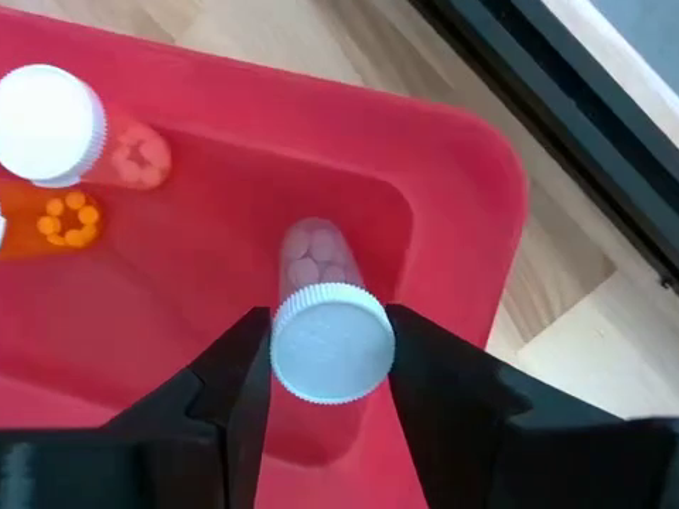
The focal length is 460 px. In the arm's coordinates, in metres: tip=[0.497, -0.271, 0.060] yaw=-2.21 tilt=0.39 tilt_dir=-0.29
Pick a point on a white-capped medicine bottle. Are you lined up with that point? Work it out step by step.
White-capped medicine bottle: at (328, 328)
Spot straight below the gripper: (338, 331)
Error right in the picture ≈ -0.001 m
Error up in the picture ≈ 0.003 m
Picture right, in the arm's axes = (cos(yaw), sin(yaw)) = (cos(-2.21), sin(-2.21)) = (-0.597, -0.803)
Picture up, in the arm's axes = (-sin(yaw), cos(yaw)) = (0.803, -0.597)
Move = error right × picture right + error up × picture up = -0.001 × (-0.597, -0.803) + 0.003 × (0.803, -0.597) = (0.003, -0.001) m
Goal = tip + move = (0.497, -0.271) + (0.003, -0.001) = (0.500, -0.272) m
Length of the move = √(0.003² + (-0.001)²) = 0.003 m
Lined up (within 0.02 m)? 0.003 < 0.02, so yes
